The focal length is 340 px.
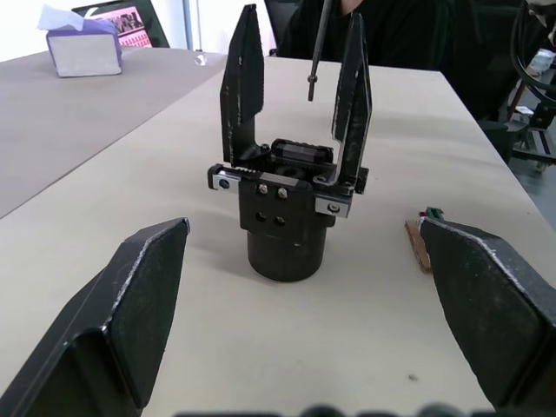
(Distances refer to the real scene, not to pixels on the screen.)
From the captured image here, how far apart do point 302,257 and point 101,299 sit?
0.134m

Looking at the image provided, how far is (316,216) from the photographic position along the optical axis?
0.170 metres

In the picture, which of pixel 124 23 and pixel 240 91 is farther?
pixel 124 23

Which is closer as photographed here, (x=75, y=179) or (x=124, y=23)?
(x=75, y=179)

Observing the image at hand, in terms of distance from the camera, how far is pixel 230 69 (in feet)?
0.494

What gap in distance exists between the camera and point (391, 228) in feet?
0.811

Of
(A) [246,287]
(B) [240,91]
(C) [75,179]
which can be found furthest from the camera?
(C) [75,179]

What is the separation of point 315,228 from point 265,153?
0.051 meters

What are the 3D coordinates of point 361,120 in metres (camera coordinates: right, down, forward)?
(0.036, -0.037, 0.146)

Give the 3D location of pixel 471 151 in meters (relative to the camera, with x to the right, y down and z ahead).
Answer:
(0.206, -0.059, 0.363)

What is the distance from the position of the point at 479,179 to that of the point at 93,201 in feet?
1.098

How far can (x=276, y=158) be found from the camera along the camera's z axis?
194 mm

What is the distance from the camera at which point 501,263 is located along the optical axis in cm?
6.8

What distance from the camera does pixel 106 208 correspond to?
0.872 ft

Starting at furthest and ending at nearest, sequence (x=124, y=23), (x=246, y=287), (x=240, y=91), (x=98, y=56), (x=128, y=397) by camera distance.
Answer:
(x=124, y=23) > (x=98, y=56) > (x=246, y=287) > (x=240, y=91) > (x=128, y=397)

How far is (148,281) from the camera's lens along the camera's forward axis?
7.2 centimetres

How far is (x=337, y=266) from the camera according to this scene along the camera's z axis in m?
0.214

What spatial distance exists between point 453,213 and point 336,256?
11.1 cm

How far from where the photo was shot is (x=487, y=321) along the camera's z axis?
0.069 meters

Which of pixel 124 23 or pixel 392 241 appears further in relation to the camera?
pixel 124 23

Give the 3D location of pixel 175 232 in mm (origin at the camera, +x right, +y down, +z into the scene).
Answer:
(-27, 7, 90)

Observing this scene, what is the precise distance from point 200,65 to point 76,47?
0.701 ft

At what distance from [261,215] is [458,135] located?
1.073ft
